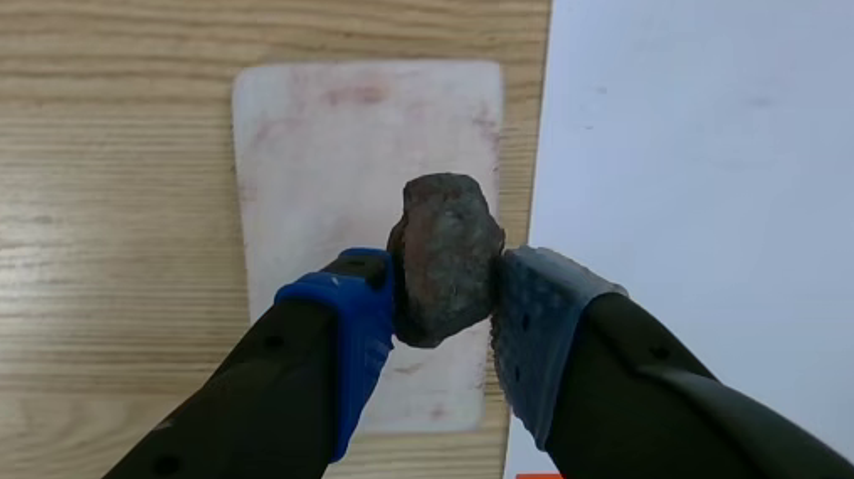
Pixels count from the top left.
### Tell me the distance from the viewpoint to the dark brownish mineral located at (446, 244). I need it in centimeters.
approximately 12.6 centimeters

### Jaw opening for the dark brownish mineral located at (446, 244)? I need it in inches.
approximately 0.8 inches

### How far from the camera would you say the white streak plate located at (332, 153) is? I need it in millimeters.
approximately 151 millimeters

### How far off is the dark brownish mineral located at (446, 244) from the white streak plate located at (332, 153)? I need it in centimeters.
approximately 4.1 centimeters

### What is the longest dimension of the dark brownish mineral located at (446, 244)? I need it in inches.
approximately 1.3 inches

